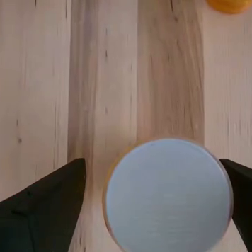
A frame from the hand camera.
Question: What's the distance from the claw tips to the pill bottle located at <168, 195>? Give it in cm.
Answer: 2.9 centimetres.

